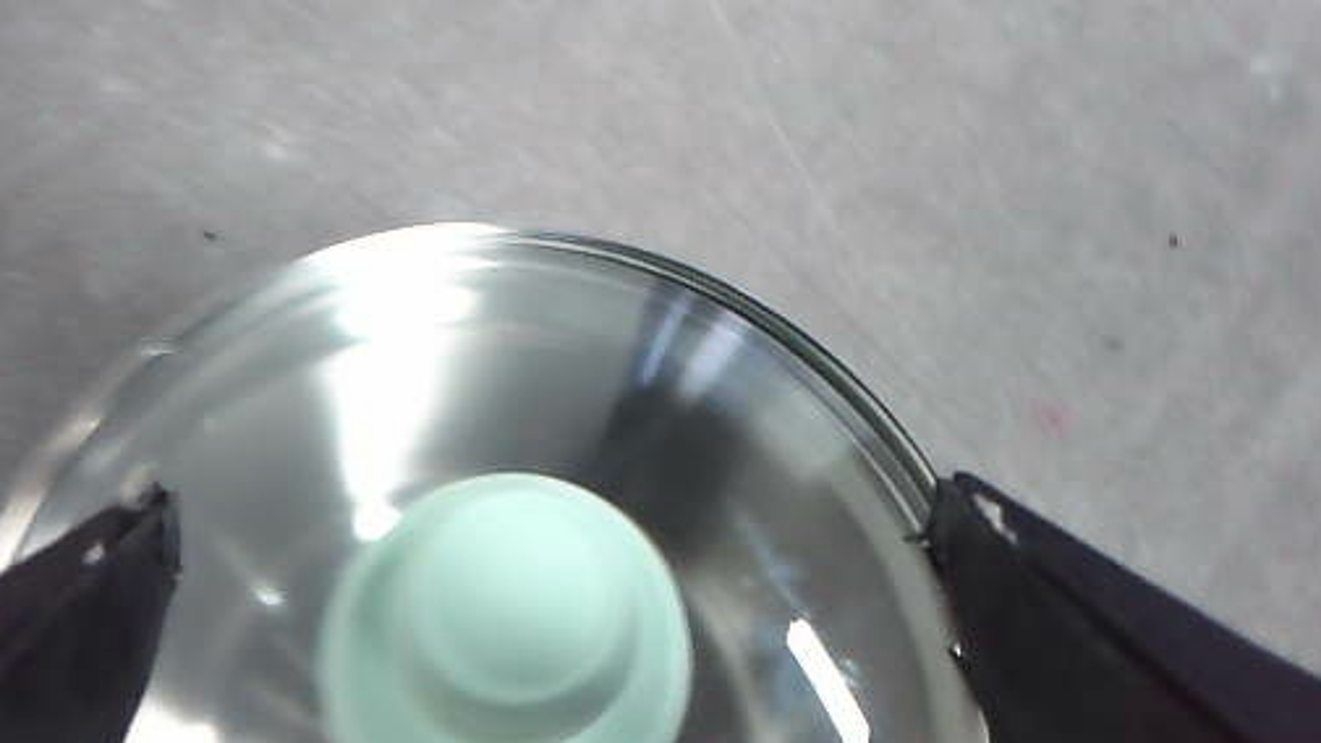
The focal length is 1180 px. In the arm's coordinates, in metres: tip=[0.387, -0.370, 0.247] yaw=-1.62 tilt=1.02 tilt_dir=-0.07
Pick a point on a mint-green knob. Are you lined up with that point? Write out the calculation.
Mint-green knob: at (506, 637)
Going straight down, the gripper lands at: (561, 603)
Offset right in the picture ≈ -0.006 m
Offset up in the picture ≈ -0.003 m
Picture right, in the arm's axes = (cos(yaw), sin(yaw)) = (cos(-1.62), sin(-1.62)) = (-0.049, -0.999)
Picture up, in the arm's axes = (-sin(yaw), cos(yaw)) = (0.999, -0.049)
Move = offset right · picture right + offset up · picture up = -0.006 · (-0.049, -0.999) + (-0.003) · (0.999, -0.049) = (-0.003, 0.006) m
Target = tip + move = (0.387, -0.370) + (-0.003, 0.006) = (0.384, -0.364) m
Distance to move = √((-0.003)² + 0.006²) = 0.007 m
Lined up (within 0.02 m)? 0.007 < 0.02, so yes
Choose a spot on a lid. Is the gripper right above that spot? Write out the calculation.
Lid: at (396, 367)
Going straight down, the gripper lands at: (561, 603)
Offset right in the picture ≈ -0.027 m
Offset up in the picture ≈ 0.056 m
Picture right, in the arm's axes = (cos(yaw), sin(yaw)) = (cos(-1.62), sin(-1.62)) = (-0.049, -0.999)
Picture up, in the arm's axes = (-sin(yaw), cos(yaw)) = (0.999, -0.049)
Move = offset right · picture right + offset up · picture up = -0.027 · (-0.049, -0.999) + 0.056 · (0.999, -0.049) = (0.057, 0.024) m
Target = tip + move = (0.387, -0.370) + (0.057, 0.024) = (0.444, -0.346) m
Distance to move = √(0.057² + 0.024²) = 0.062 m
Lined up (within 0.02 m)? 0.062 ≥ 0.02, so no
